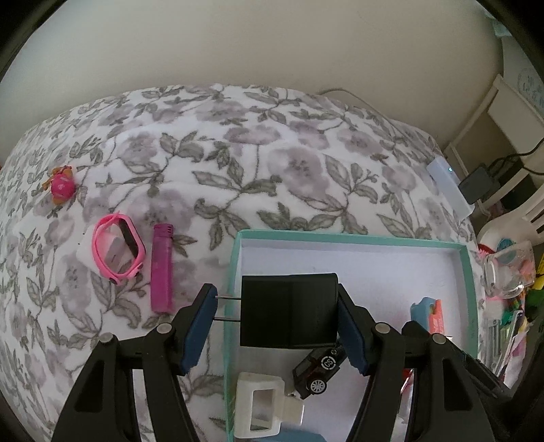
<question>I need to know which is nearer the camera, the point at <152, 74> or the point at <391, 286>. Answer in a sentence.</question>
<answer>Between the point at <152, 74> and the point at <391, 286>, the one closer to the camera is the point at <391, 286>.</answer>
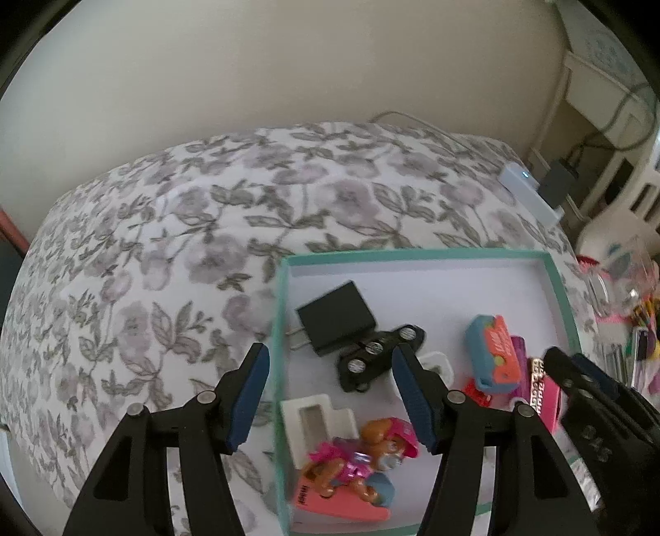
<question>I need to know which is nearer the camera, the point at <395, 341> or the point at <519, 195>. Answer in a sentence.</question>
<answer>Between the point at <395, 341> and the point at <519, 195>, the one closer to the camera is the point at <395, 341>.</answer>
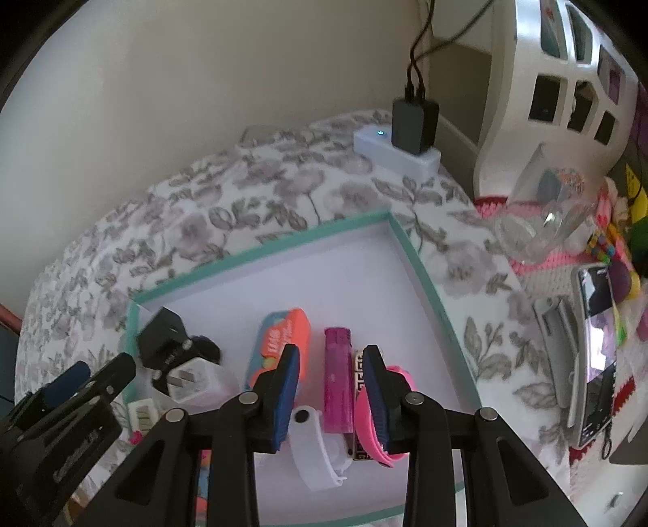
<question>I need to know which is nearer the camera, the point at <295, 103> or the point at <480, 184>. Answer in a sentence.</question>
<answer>Between the point at <295, 103> and the point at <480, 184>, the one closer to the camera is the point at <480, 184>.</answer>
